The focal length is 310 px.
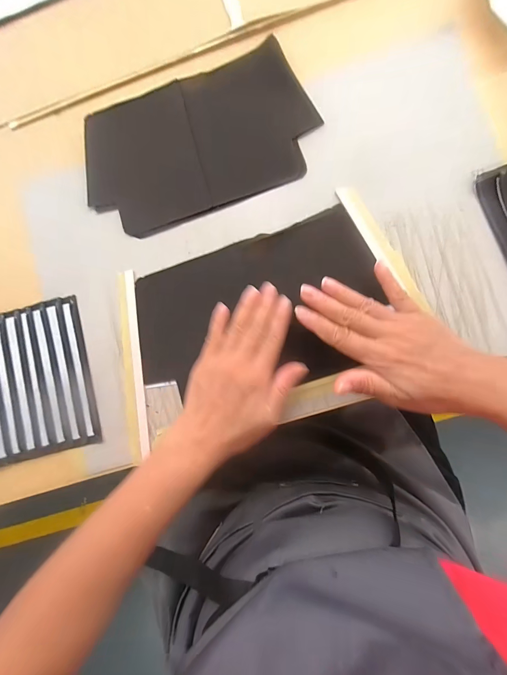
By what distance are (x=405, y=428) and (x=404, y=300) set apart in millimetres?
227

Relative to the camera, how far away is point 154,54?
1.391 feet

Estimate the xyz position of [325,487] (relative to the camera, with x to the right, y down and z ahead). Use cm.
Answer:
(8.9, 18.5, 37.8)

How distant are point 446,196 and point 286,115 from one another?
7.86 inches

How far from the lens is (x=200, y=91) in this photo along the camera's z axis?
0.363 metres

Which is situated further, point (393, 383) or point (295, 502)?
point (295, 502)

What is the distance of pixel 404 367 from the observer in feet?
0.844

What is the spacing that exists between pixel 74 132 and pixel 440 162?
430 mm

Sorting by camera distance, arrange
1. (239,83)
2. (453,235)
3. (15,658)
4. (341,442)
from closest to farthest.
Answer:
(15,658), (453,235), (239,83), (341,442)

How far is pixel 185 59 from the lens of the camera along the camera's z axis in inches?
14.69

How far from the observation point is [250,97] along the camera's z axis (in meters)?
0.355

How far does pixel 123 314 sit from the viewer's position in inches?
13.89

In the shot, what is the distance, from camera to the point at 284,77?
35.2cm

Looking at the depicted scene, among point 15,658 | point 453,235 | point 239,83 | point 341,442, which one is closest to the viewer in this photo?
point 15,658

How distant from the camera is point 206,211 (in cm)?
35.5

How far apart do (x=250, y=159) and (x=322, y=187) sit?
0.295ft

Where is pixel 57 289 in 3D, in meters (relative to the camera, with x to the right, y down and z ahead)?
(-0.232, -0.057, 0.364)

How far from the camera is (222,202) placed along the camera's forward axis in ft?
1.164

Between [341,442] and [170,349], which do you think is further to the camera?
[341,442]

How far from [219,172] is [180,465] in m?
0.315

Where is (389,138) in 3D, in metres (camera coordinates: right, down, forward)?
(0.150, -0.219, 0.337)

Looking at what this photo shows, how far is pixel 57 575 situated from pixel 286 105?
0.502 metres
